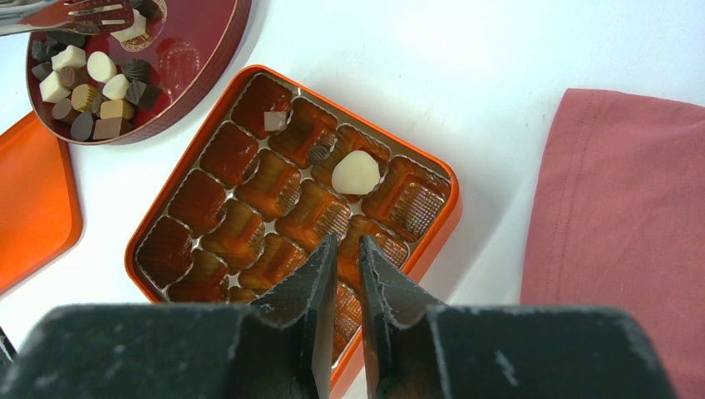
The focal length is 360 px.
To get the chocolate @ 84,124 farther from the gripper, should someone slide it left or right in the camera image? left
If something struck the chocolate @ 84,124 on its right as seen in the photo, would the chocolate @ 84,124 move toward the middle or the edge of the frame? the edge
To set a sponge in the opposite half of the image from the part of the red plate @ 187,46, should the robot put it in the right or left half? right
